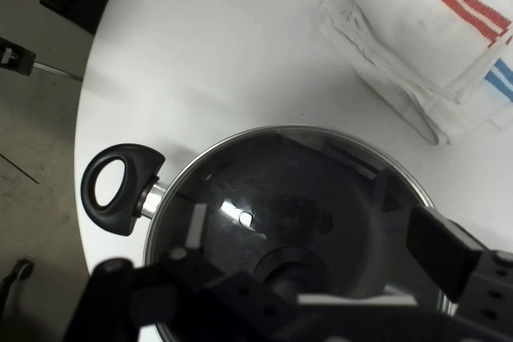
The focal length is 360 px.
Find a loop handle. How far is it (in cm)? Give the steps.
Position in the image: (138, 178)
Edge pixels: (98, 225), (135, 144)
Size in the image = √((135 - 98)² + (225 - 144)²) = 89 px
True size ≈ 7.8 cm
Distance from the camera = focal length × true size / size in the image = 360 × 7.8 / 89 = 31.6 cm
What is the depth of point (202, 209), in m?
0.150
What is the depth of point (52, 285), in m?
1.165
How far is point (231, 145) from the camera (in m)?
0.290
